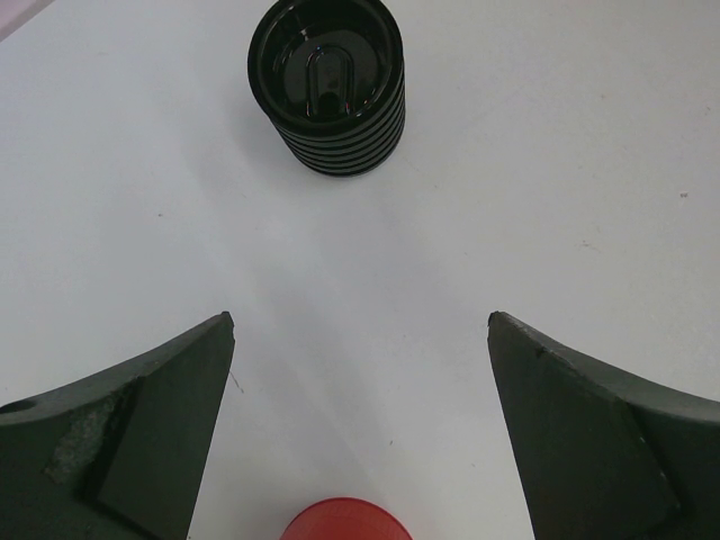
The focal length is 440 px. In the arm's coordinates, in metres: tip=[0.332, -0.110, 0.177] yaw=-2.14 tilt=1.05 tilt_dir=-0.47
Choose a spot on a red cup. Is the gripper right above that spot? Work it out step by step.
Red cup: at (333, 518)
Spot straight below the gripper: (405, 336)
Error right in the image ~ -0.048 m
Error up in the image ~ -0.118 m
Image right, in the arm's axes = (cos(yaw), sin(yaw)) = (cos(-2.14), sin(-2.14)) = (-0.539, -0.842)
Image up, in the arm's axes = (-sin(yaw), cos(yaw)) = (0.842, -0.539)
Move = error right * image right + error up * image up = -0.048 * (-0.539, -0.842) + (-0.118) * (0.842, -0.539) = (-0.073, 0.104) m
Target = tip + move = (0.332, -0.110) + (-0.073, 0.104) = (0.259, -0.006) m
Length of the move = sqrt((-0.073)**2 + 0.104**2) = 0.127 m
Lined up (within 0.02 m)? 0.127 >= 0.02, so no
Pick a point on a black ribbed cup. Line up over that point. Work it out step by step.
Black ribbed cup: at (326, 66)
Spot straight below the gripper: (405, 336)
Error right in the image ~ -0.037 m
Error up in the image ~ 0.162 m
Image right, in the arm's axes = (cos(yaw), sin(yaw)) = (cos(-2.14), sin(-2.14)) = (-0.539, -0.842)
Image up, in the arm's axes = (-sin(yaw), cos(yaw)) = (0.842, -0.539)
Move = error right * image right + error up * image up = -0.037 * (-0.539, -0.842) + 0.162 * (0.842, -0.539) = (0.156, -0.056) m
Target = tip + move = (0.332, -0.110) + (0.156, -0.056) = (0.488, -0.166) m
Length of the move = sqrt(0.156**2 + (-0.056)**2) = 0.166 m
Lined up before the move (within 0.02 m)? 0.166 >= 0.02, so no
